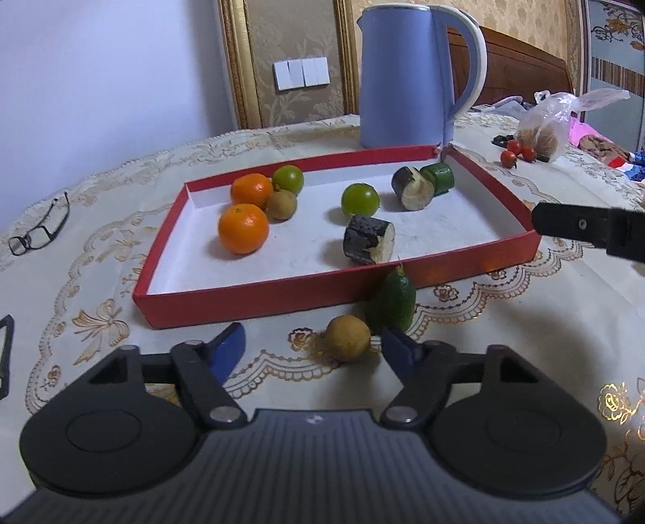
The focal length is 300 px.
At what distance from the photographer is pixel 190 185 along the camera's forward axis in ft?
1.045

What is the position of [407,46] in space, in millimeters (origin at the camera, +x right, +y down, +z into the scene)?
(125, -276, 314)

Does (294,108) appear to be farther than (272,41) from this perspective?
Yes

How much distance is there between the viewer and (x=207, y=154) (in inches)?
19.33

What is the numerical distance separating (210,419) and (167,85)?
0.951m

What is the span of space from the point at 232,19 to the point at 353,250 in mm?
785

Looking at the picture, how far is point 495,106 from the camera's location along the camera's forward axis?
1030 mm

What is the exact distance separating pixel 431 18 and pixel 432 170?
0.235m

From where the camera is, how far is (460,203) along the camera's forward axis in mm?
285

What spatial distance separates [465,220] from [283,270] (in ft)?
0.582

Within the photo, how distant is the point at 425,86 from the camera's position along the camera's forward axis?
0.343 m

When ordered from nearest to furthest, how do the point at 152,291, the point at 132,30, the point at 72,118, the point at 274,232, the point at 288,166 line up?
the point at 152,291 < the point at 274,232 < the point at 288,166 < the point at 132,30 < the point at 72,118

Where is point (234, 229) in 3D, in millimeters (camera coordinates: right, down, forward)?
(-63, -20, 231)

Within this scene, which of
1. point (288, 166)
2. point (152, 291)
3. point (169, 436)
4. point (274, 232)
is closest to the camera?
point (169, 436)

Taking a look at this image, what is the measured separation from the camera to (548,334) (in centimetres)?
15.3

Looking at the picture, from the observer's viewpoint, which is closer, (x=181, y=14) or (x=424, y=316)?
(x=424, y=316)

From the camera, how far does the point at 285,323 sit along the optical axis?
190mm

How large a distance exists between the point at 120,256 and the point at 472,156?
493 millimetres

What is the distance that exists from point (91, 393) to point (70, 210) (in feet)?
1.730

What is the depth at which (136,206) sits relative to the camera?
364 millimetres

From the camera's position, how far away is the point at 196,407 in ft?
0.202

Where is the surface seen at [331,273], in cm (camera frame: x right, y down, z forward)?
(1.1, 1.1, 17.4)

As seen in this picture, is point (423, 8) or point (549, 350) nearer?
point (549, 350)
